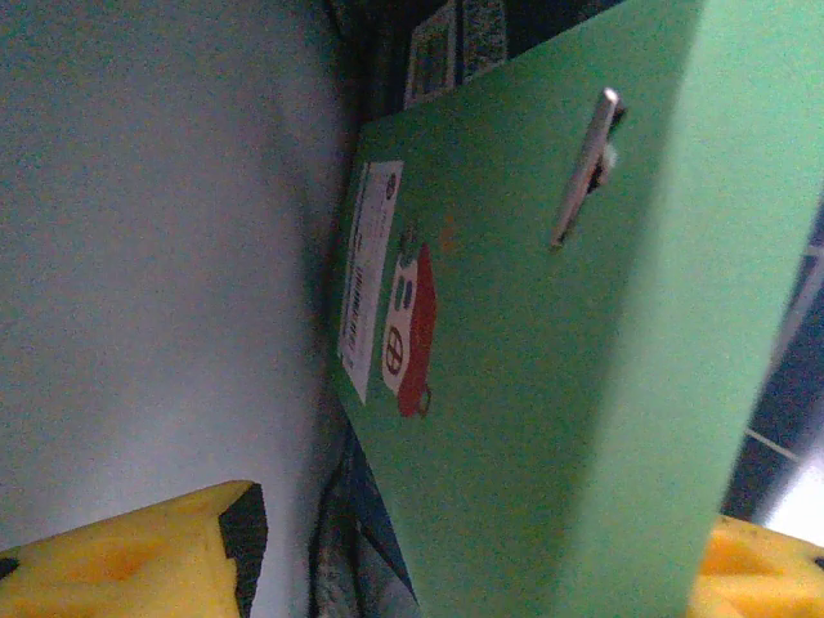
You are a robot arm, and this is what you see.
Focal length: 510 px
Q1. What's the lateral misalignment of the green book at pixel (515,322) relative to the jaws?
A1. Right by 1.4 cm

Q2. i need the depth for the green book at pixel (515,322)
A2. 7.0 cm

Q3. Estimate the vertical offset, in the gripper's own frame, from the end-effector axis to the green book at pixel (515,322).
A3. Up by 4.1 cm

